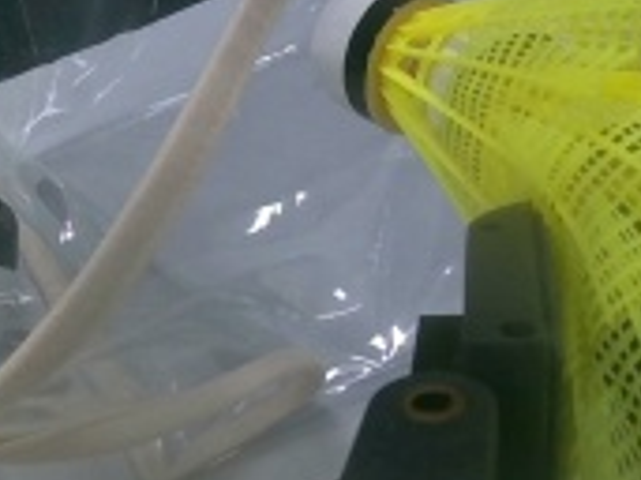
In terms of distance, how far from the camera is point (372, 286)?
34.0 centimetres

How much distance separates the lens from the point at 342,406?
308 mm

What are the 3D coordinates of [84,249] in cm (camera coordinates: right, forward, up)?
(-9.8, 37.7, -0.4)

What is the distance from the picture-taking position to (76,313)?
17.2 cm

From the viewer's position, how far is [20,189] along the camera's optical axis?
0.413m

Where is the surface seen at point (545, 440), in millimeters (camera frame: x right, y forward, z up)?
(21, 74, -19)

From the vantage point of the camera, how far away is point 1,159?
17.09 inches

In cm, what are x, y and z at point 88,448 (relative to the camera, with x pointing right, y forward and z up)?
(-5.2, 20.6, -4.8)

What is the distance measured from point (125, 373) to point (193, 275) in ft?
0.158

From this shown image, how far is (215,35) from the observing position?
18.62 inches

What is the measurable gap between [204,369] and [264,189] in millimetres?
96

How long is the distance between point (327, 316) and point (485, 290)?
25.3 cm

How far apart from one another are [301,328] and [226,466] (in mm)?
59

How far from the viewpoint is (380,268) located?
34.6cm

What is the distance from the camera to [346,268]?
35.0 centimetres

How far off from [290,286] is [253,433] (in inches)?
2.70

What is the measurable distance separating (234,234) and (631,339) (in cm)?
30.7

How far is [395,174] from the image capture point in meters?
0.377
